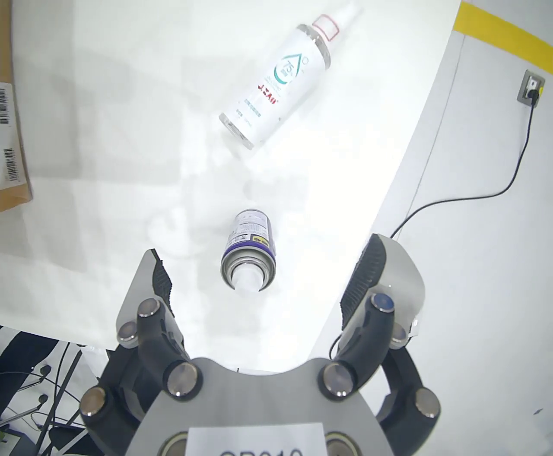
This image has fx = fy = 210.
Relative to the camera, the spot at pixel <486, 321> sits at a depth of 1.168 m.
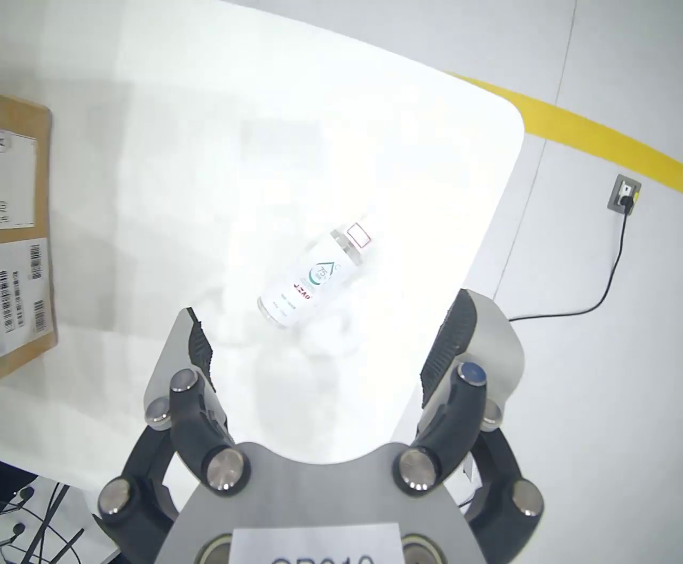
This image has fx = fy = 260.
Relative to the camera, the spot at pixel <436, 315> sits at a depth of 0.262 m.
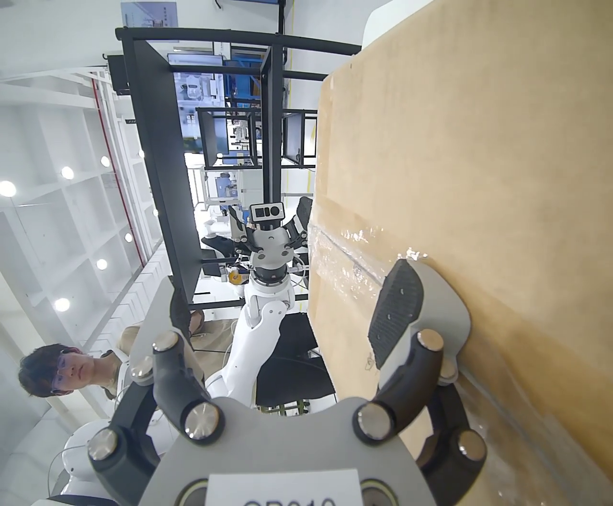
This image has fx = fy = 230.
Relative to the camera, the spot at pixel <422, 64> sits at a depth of 0.091 m.
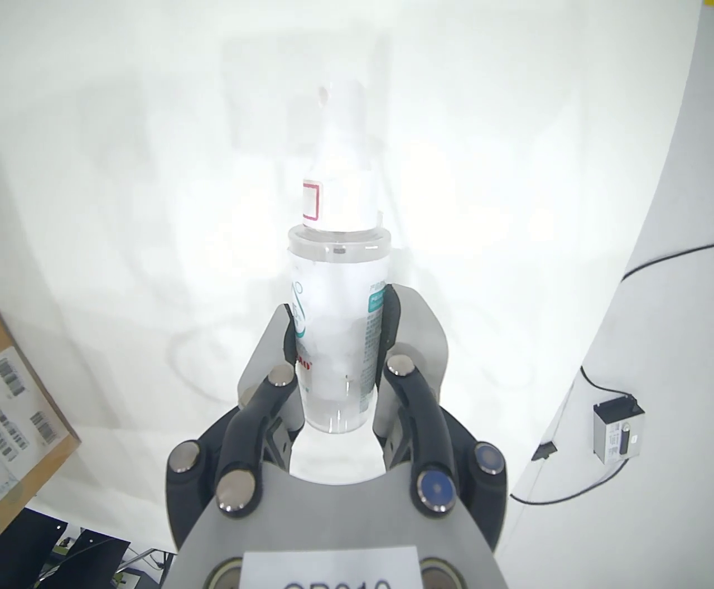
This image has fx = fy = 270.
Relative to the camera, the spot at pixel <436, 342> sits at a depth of 0.095 m.
